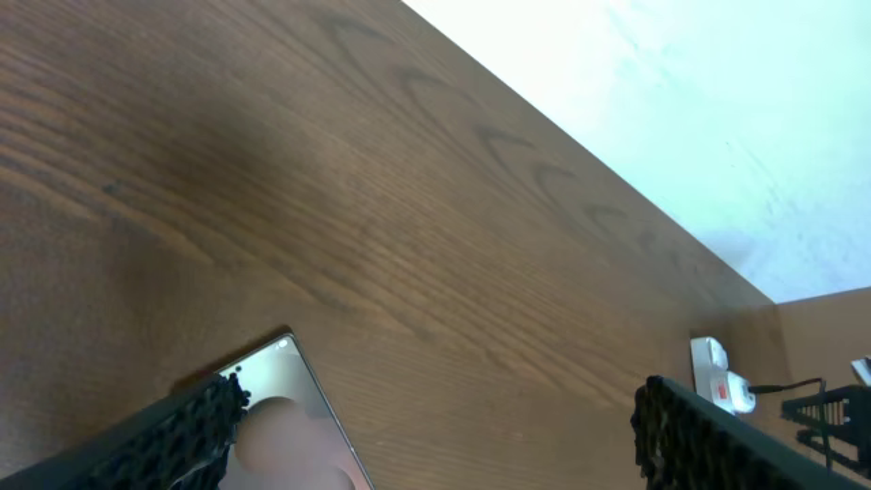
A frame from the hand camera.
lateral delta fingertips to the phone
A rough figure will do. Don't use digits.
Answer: Left by nine centimetres.
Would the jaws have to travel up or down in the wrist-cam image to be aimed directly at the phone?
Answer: Down.
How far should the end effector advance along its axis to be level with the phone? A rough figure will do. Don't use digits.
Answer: Eleven centimetres.
